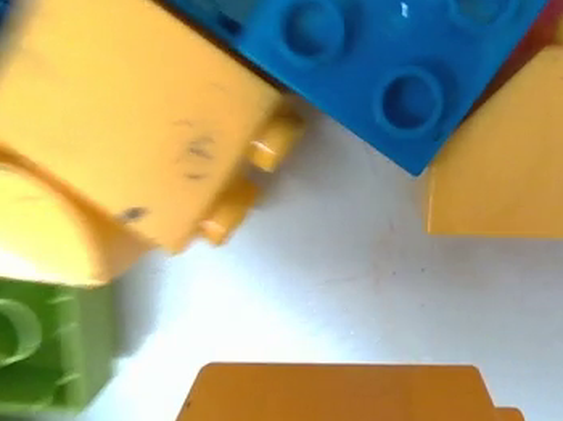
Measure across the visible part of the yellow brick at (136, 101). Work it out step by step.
True size ≈ 3.2 cm
Edge pixels: (74, 190), (188, 27)
Size in pixels = √((188 − 74)² + (190 − 27)²) = 199 px
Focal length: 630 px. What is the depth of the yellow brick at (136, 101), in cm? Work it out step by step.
Depth = focal length × true size / size in pixels = 630 × 3.2 / 199 = 10.1 cm
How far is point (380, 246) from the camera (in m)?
0.136
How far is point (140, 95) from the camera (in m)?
0.098
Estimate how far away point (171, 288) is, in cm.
14.0
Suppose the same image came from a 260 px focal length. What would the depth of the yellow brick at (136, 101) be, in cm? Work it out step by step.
Depth = focal length × true size / size in pixels = 260 × 3.2 / 199 = 4.2 cm
